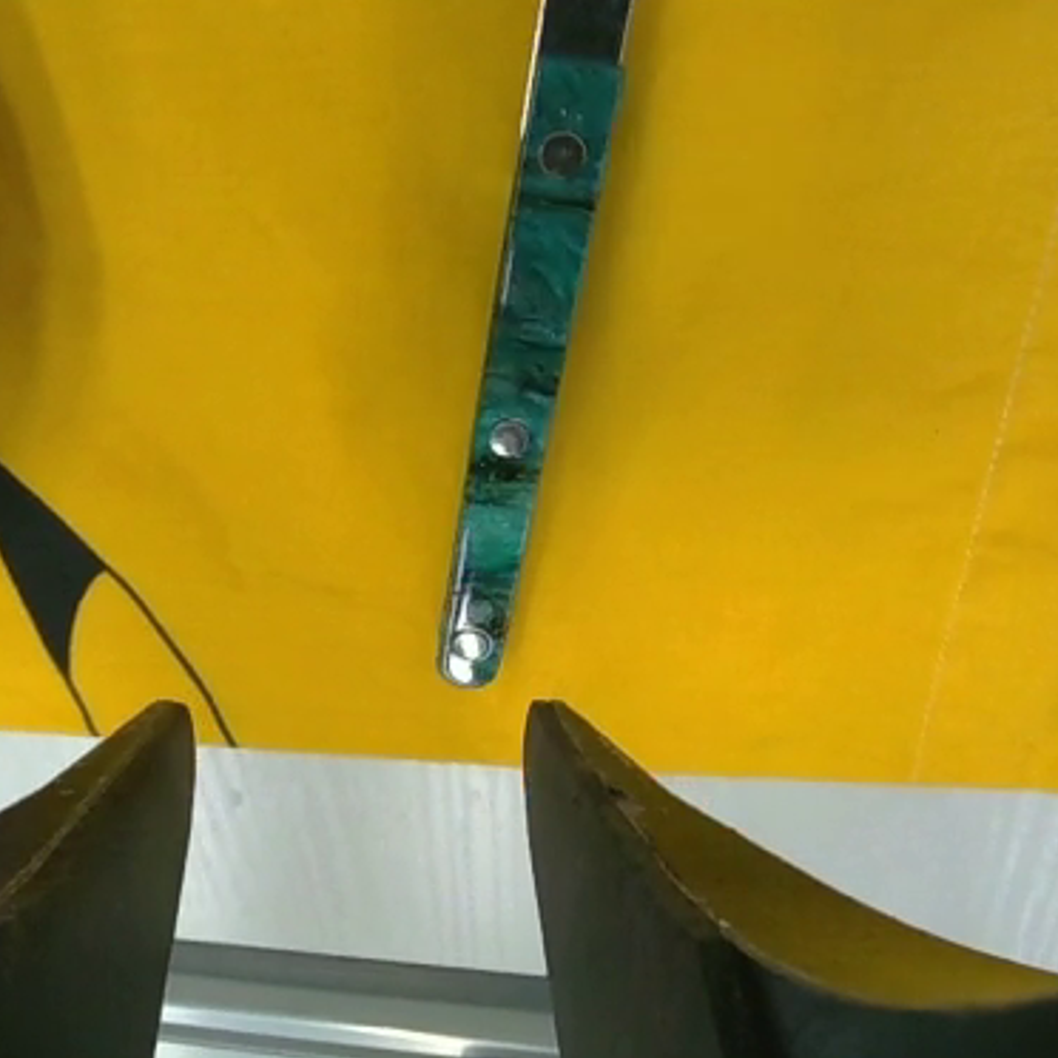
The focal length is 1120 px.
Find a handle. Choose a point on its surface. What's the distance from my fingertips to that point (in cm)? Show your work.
Where the fingertips would meet: pixel (355, 716), depth ≈ 14.9 cm
Handle: pixel (527, 356), depth ≈ 17.1 cm
Ahead = object depth - fingertip depth = 17.1 - 14.9 = 2.2 cm
Right of the fingertips ≈ 2.6 cm
Down from the fingertips ≈ -5.2 cm
Distance = √(ahead² + right² + down²) = √(2.2² + 2.6² + (-5.2)²) = 6.2 cm
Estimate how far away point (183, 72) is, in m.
0.161
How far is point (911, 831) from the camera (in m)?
0.226
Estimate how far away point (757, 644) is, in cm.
20.4
